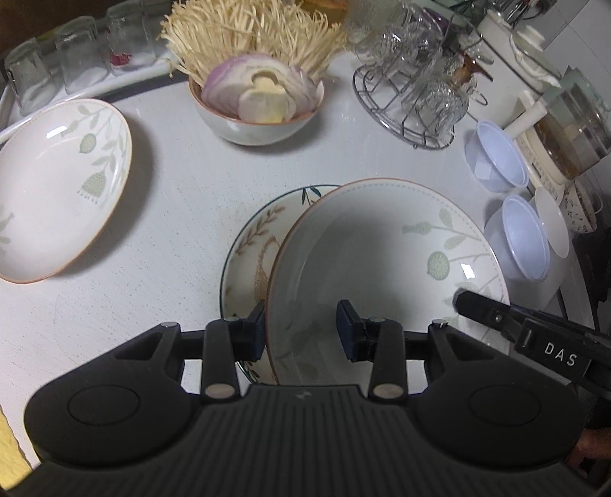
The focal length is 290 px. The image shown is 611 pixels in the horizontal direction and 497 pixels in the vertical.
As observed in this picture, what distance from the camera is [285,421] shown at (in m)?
0.051

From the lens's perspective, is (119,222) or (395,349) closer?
(395,349)

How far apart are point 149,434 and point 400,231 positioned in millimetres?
187

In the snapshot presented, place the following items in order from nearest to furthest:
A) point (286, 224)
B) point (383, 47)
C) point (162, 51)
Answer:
1. point (286, 224)
2. point (162, 51)
3. point (383, 47)

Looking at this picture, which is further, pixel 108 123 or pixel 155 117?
pixel 155 117

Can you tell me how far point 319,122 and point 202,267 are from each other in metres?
0.200

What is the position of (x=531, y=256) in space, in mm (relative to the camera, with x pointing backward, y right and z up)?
(-314, 320, -22)

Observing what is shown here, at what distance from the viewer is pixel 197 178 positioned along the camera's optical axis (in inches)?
9.41

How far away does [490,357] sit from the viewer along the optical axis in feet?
0.233

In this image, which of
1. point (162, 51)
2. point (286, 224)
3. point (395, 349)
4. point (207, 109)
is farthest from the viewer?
point (162, 51)

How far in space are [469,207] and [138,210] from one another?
372mm

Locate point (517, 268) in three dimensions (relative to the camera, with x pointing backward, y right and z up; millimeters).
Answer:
(-266, 246, -32)

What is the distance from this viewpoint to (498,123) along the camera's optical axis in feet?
1.322

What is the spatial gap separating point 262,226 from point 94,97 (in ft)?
0.809

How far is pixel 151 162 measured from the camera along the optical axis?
0.231 m

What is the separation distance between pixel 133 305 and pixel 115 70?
0.273 meters

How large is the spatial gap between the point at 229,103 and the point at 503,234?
0.310 metres

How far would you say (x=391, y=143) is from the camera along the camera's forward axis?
324mm

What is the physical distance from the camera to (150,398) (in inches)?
2.03

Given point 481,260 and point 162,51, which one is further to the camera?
point 162,51

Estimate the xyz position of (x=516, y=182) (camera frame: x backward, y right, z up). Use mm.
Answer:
(-335, 312, 87)

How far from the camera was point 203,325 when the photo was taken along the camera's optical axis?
0.200 m

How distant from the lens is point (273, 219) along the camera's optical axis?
0.723 feet
